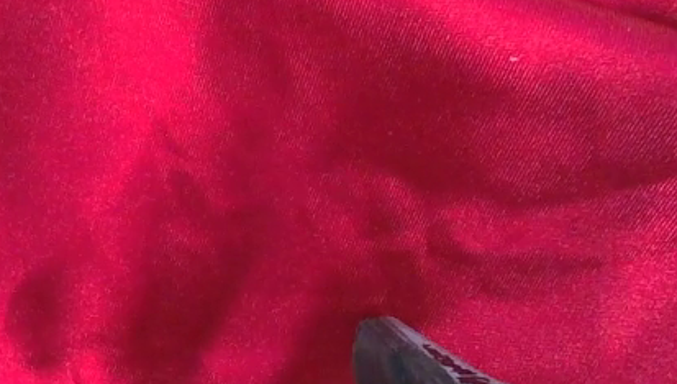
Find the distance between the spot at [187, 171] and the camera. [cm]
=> Around 15.0 cm.
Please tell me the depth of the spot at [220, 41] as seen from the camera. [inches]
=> Around 5.8 in.
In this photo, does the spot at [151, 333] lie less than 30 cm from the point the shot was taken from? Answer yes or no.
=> Yes.
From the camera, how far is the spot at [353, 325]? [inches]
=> Around 6.2 in.
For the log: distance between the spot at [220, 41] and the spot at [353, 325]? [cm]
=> Around 6.7 cm.
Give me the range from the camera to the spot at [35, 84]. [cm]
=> Around 14.5 cm.
